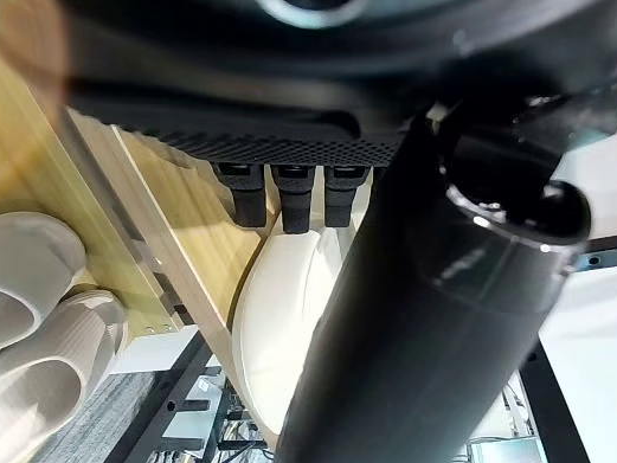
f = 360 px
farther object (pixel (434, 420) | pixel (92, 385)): pixel (92, 385)
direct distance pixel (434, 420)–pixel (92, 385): 36.8 centimeters
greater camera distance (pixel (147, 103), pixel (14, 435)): pixel (14, 435)
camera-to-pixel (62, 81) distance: 5.6 centimeters
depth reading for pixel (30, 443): 30.6 centimeters
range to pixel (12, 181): 34.5 centimeters
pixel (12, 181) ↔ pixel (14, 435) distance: 21.9 centimeters
